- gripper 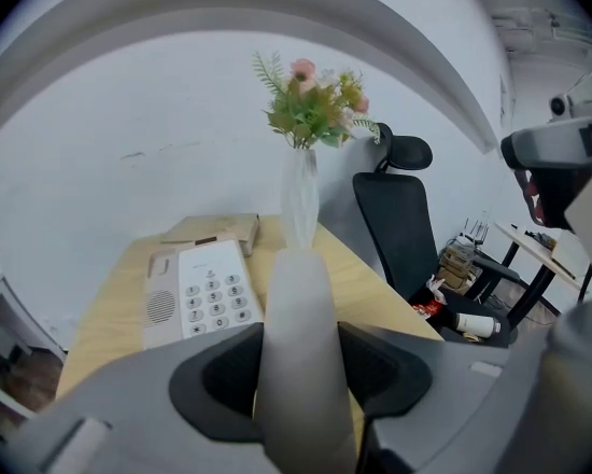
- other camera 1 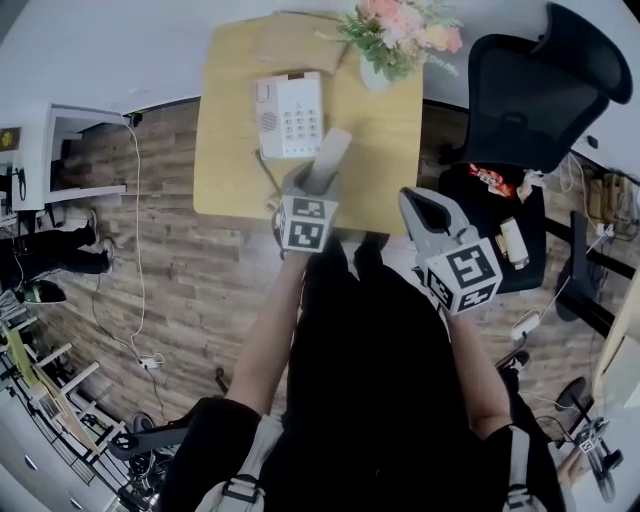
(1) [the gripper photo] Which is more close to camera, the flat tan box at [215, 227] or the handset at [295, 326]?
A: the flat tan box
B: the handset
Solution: B
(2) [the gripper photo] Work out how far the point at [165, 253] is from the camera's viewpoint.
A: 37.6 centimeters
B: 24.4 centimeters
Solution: B
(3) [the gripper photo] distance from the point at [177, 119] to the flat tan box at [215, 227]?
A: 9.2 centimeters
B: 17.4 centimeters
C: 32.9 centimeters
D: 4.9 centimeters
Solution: C
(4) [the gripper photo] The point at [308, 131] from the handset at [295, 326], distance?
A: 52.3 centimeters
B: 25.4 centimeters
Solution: B
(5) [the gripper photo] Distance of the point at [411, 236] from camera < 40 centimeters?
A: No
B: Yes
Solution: A
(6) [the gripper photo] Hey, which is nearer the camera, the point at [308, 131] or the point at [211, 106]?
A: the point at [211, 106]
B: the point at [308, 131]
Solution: B
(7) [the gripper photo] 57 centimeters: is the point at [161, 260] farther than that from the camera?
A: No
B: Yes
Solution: A
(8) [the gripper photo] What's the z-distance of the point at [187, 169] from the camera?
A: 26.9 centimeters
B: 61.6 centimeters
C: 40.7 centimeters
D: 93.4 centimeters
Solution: C
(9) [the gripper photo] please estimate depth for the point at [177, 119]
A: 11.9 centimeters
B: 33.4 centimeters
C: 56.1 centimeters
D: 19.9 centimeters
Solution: B
